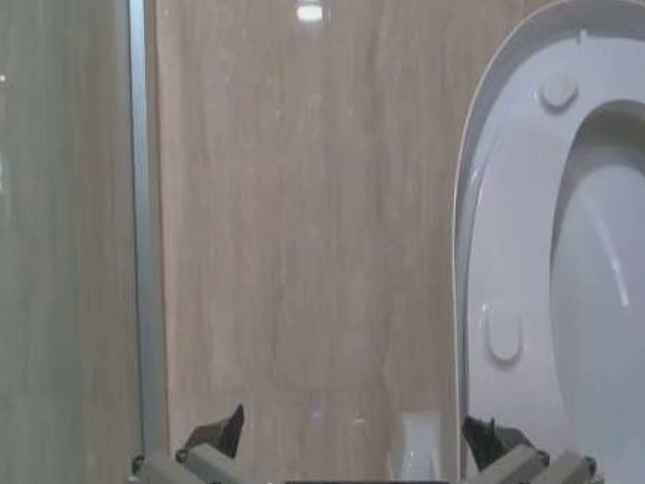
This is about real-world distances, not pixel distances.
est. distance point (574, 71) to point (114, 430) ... 72 cm
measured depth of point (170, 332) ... 76 cm
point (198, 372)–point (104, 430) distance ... 15 cm
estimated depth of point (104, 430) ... 71 cm
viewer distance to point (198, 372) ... 75 cm
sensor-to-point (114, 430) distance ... 71 cm
